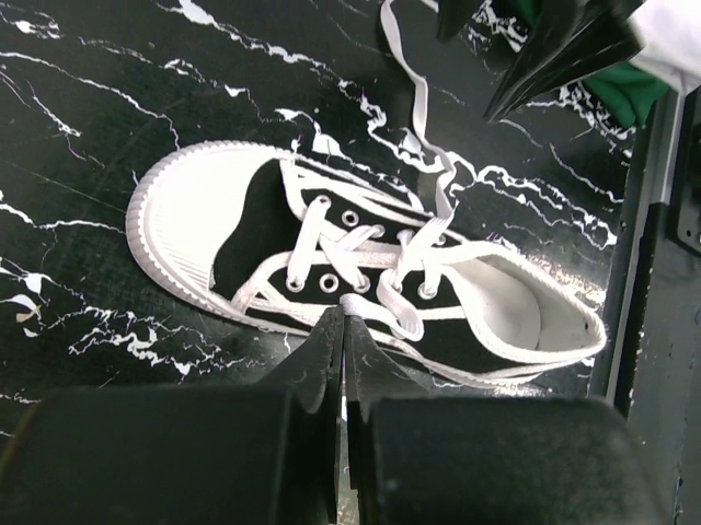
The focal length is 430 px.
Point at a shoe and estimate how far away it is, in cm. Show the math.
Position in the image: (264, 235)
Edge pixels: (131, 198), (603, 333)
Apparent size = √((603 - 131)² + (333 - 198)²) = 491 px
Real size ≈ 23.7 cm
Depth = focal length × real size / apparent size = 430 × 23.7 / 491 = 20.8 cm
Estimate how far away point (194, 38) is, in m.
0.246
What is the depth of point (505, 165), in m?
0.320
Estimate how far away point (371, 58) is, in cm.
28.8
